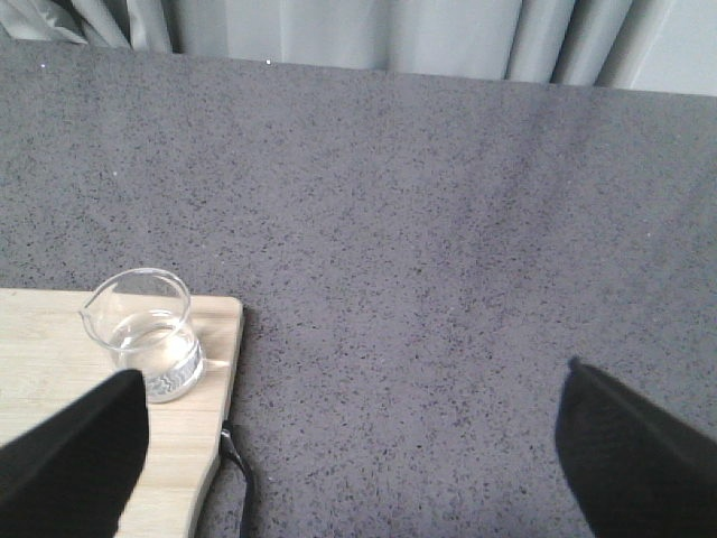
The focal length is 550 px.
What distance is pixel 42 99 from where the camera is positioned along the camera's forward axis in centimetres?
49.9

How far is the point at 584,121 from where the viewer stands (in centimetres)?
53.7

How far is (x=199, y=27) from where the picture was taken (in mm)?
571

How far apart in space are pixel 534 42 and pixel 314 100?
229 millimetres

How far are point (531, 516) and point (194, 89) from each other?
45.5 cm

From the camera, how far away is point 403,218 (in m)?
0.433

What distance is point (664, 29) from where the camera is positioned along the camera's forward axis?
1.750 ft

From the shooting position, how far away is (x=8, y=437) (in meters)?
0.281

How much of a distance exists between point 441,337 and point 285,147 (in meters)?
0.226

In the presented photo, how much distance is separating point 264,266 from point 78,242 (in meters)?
0.133

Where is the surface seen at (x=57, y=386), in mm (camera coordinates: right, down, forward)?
(-166, 70, 301)

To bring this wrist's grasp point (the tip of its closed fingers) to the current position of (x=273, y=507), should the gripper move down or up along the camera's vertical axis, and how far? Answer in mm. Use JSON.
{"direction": "down", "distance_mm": 97}

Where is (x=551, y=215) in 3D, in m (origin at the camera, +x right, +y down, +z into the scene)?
(0.153, -0.033, 0.446)

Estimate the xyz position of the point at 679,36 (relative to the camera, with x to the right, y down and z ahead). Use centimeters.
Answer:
(30.8, -21.4, 53.7)

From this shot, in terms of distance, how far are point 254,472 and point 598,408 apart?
0.778ft

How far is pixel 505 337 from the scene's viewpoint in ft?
1.197

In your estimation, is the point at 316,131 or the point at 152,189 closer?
the point at 152,189

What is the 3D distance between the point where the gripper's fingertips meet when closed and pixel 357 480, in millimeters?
200

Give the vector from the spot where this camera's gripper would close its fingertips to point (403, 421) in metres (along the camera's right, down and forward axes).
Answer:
(0.024, 0.064, 0.203)

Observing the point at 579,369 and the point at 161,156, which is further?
the point at 161,156

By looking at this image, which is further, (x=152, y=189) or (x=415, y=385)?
(x=152, y=189)

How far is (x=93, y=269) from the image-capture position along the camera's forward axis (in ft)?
1.239

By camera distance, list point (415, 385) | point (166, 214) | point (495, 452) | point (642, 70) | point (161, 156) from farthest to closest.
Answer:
point (642, 70) → point (161, 156) → point (166, 214) → point (415, 385) → point (495, 452)

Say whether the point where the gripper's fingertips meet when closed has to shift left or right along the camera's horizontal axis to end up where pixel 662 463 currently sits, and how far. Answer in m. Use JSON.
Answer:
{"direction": "right", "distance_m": 0.044}

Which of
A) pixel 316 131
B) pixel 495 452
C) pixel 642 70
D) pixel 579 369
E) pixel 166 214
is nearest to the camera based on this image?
pixel 579 369

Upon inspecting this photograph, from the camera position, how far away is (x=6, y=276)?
0.369m

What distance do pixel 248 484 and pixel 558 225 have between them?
0.302 m
